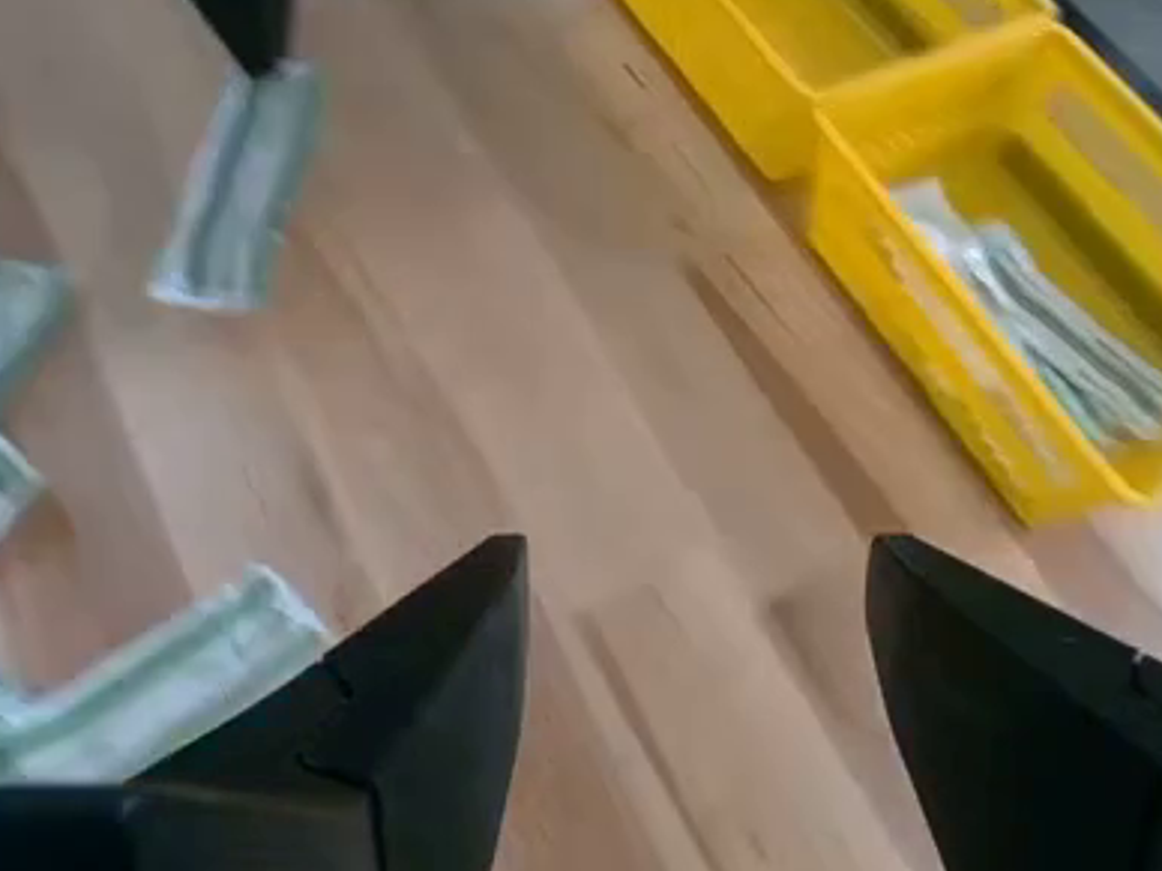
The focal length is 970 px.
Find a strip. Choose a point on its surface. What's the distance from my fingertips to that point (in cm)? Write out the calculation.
Where the fingertips would meet: at (715, 572), depth ≈ 10.9 cm
Strip: at (259, 145), depth ≈ 33.3 cm
Forward = object depth − fingertip depth = 33.3 − 10.9 = 22.4 cm
Right of the fingertips ≈ -13.5 cm
Down from the fingertips ≈ -10.9 cm
Distance = √(forward² + right² + down²) = √(22.4² + (-13.5)² + (-10.9)²) = 28.3 cm
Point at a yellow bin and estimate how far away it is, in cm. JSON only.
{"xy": [1004, 118], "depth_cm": 35.4}
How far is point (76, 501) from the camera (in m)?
0.266
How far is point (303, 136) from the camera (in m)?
0.337
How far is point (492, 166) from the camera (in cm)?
34.3
